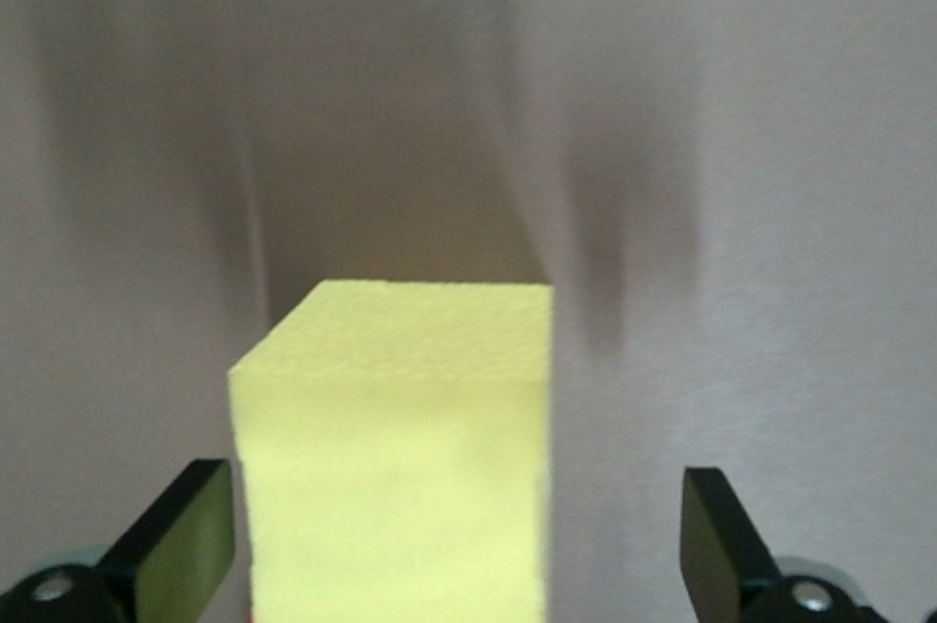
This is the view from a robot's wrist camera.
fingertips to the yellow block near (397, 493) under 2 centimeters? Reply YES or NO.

NO

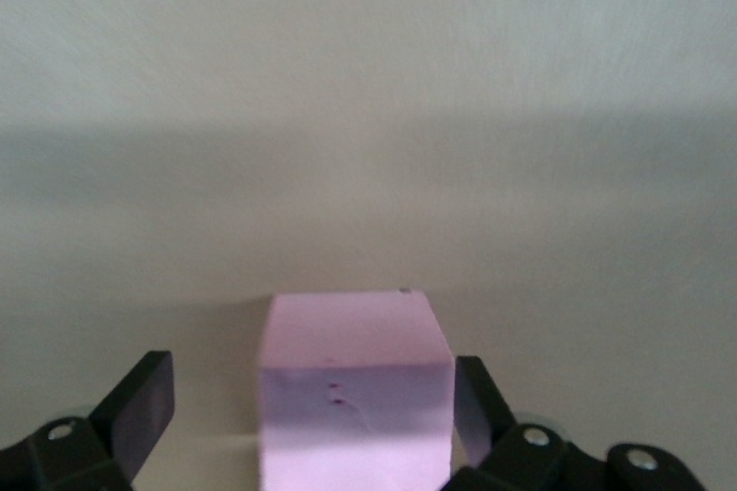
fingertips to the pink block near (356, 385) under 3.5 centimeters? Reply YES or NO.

YES

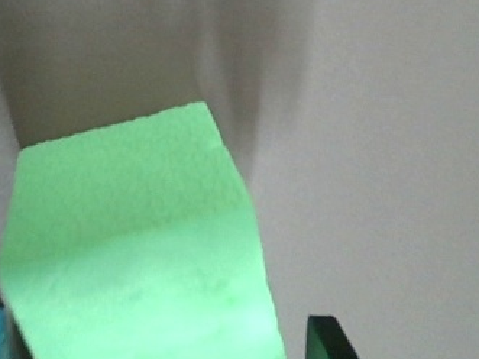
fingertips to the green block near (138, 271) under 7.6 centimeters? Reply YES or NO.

YES

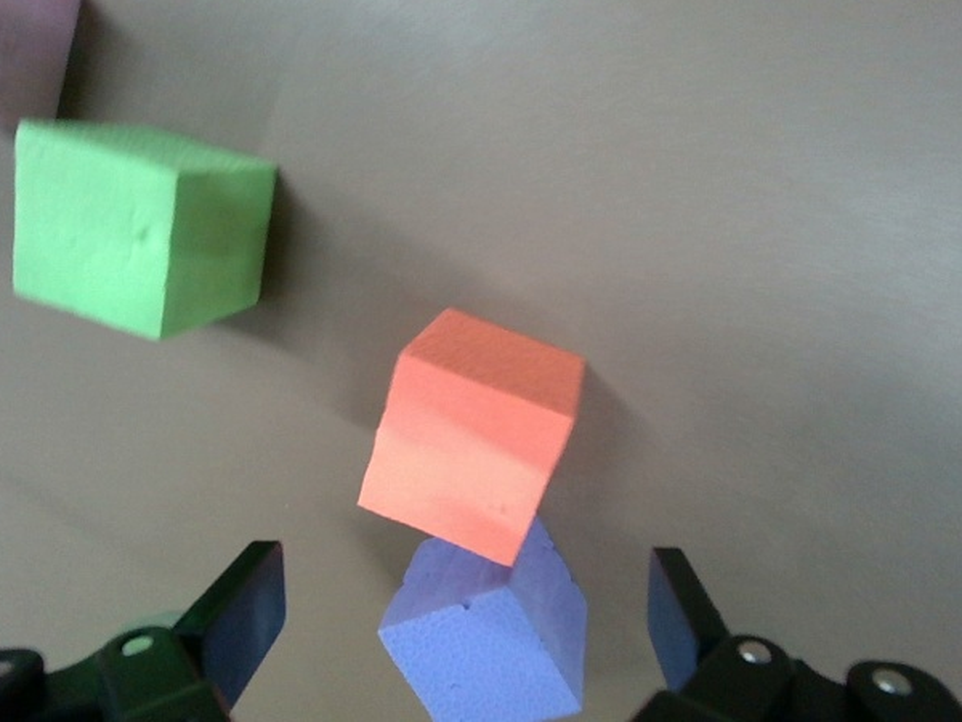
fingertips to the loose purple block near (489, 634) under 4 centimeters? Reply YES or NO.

NO

